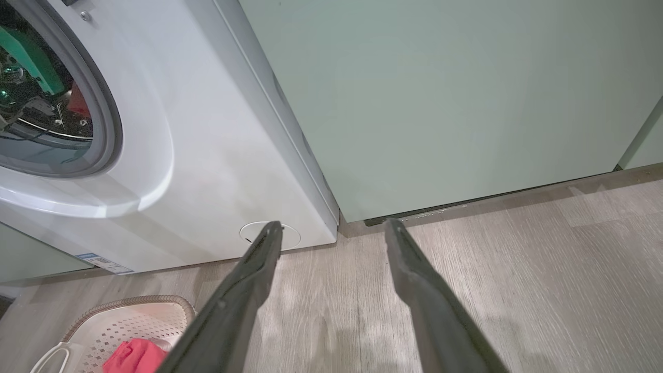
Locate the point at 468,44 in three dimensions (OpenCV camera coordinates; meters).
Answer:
(0.122, -0.127, 0.219)

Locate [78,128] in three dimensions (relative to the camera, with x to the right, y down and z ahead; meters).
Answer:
(-0.341, -0.080, 0.327)

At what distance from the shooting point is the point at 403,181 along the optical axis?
1.174ft

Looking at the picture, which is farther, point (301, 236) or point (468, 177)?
point (301, 236)

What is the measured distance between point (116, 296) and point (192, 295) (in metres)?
0.262

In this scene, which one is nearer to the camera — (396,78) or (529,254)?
(396,78)

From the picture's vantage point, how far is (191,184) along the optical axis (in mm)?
352

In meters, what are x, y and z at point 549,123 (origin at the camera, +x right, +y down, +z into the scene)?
(0.255, -0.075, 0.285)

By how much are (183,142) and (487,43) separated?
32.8cm

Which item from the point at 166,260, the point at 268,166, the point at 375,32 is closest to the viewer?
the point at 375,32

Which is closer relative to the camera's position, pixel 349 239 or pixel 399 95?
pixel 399 95

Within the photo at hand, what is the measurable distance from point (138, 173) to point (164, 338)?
325mm

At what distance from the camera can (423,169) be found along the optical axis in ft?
1.116

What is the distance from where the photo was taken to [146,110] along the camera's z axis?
0.913 ft

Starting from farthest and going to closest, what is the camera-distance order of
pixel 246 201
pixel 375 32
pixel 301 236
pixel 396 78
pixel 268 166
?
pixel 301 236 > pixel 246 201 > pixel 268 166 > pixel 396 78 > pixel 375 32

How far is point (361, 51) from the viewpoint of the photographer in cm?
22.2

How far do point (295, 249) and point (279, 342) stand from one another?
0.174 meters

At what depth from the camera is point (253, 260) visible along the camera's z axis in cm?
8.1

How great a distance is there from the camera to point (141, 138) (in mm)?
310

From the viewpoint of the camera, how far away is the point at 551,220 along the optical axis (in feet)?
1.376

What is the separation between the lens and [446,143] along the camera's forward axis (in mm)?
305

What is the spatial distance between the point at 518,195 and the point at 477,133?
10.29 inches

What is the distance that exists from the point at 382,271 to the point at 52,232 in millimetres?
639
